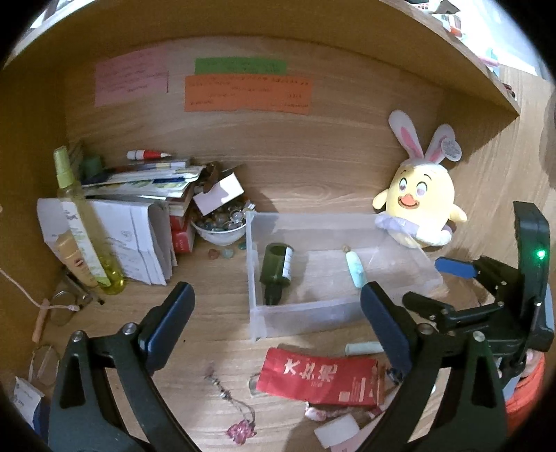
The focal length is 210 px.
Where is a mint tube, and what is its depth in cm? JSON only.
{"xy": [355, 269], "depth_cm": 31.4}
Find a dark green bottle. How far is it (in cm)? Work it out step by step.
Pixel: (276, 268)
Edges: (261, 272), (290, 276)
Size in the image = sqrt((290 - 261)**2 + (276 - 272)**2) = 29 px
Actual size ~ 3.8 cm
Depth = focal length * actual size / size in the image = 210 * 3.8 / 29 = 27.5 cm
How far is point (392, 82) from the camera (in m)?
0.305
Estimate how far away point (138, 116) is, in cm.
26.9
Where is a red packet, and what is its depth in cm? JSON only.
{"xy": [320, 377], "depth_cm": 17.7}
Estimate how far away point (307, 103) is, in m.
0.320
